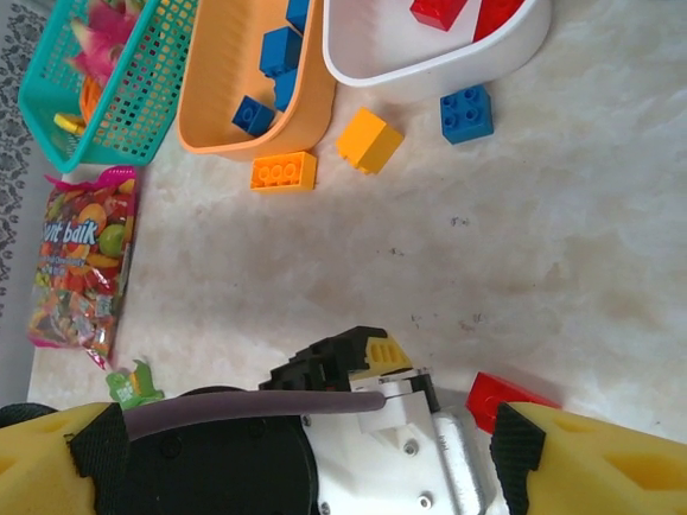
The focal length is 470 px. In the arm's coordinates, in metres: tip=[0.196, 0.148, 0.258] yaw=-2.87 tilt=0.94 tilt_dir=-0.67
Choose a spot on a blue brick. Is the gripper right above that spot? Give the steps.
Blue brick: at (466, 108)
Going straight down, the gripper lands at: (563, 388)
Offset right in the picture ≈ -0.033 m
Offset up in the picture ≈ 0.193 m
Picture right, in the arm's axes = (cos(yaw), sin(yaw)) = (cos(-2.87), sin(-2.87)) = (-0.963, -0.268)
Picture up, in the arm's axes = (-sin(yaw), cos(yaw)) = (0.268, -0.963)
Move = offset right · picture right + offset up · picture up = -0.033 · (-0.963, -0.268) + 0.193 · (0.268, -0.963) = (0.084, -0.177) m
Goal = tip + move = (0.196, 0.148) + (0.084, -0.177) = (0.280, -0.029) m
Distance to move = √(0.084² + (-0.177)²) = 0.196 m
Lined up (within 0.02 m)? 0.196 ≥ 0.02, so no
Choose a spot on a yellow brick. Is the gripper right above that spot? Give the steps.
Yellow brick: at (369, 140)
Going straight down, the gripper lands at: (563, 388)
Offset right in the picture ≈ -0.106 m
Offset up in the picture ≈ 0.185 m
Picture right, in the arm's axes = (cos(yaw), sin(yaw)) = (cos(-2.87), sin(-2.87)) = (-0.963, -0.268)
Picture up, in the arm's axes = (-sin(yaw), cos(yaw)) = (0.268, -0.963)
Move = offset right · picture right + offset up · picture up = -0.106 · (-0.963, -0.268) + 0.185 · (0.268, -0.963) = (0.152, -0.150) m
Goal = tip + move = (0.196, 0.148) + (0.152, -0.150) = (0.348, -0.002) m
Distance to move = √(0.152² + (-0.150)²) = 0.214 m
Lined up (within 0.02 m)? 0.214 ≥ 0.02, so no
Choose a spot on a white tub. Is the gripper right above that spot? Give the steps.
White tub: at (380, 51)
Going straight down, the gripper lands at: (563, 388)
Offset right in the picture ≈ -0.106 m
Offset up in the picture ≈ 0.283 m
Picture right, in the arm's axes = (cos(yaw), sin(yaw)) = (cos(-2.87), sin(-2.87)) = (-0.963, -0.268)
Picture up, in the arm's axes = (-sin(yaw), cos(yaw)) = (0.268, -0.963)
Move = offset right · picture right + offset up · picture up = -0.106 · (-0.963, -0.268) + 0.283 · (0.268, -0.963) = (0.178, -0.244) m
Goal = tip + move = (0.196, 0.148) + (0.178, -0.244) = (0.374, -0.096) m
Distance to move = √(0.178² + (-0.244)²) = 0.302 m
Lined up (within 0.02 m)? 0.302 ≥ 0.02, so no
